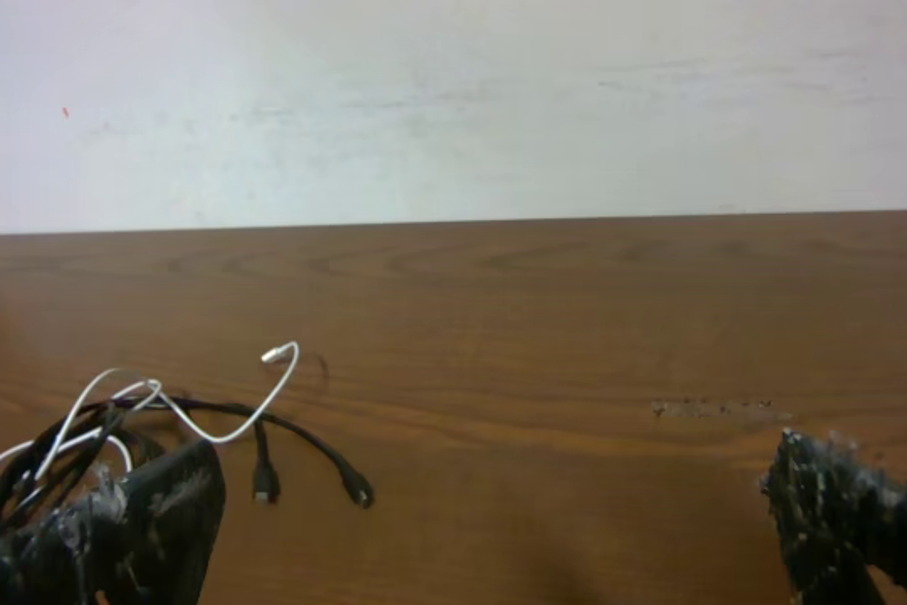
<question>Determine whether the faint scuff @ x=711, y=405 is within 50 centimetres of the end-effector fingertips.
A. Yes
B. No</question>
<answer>A</answer>
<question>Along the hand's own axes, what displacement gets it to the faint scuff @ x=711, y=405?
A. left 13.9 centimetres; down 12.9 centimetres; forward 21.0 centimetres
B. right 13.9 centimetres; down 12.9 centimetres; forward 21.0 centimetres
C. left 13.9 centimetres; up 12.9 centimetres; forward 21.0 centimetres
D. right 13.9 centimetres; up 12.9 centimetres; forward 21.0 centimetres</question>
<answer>B</answer>
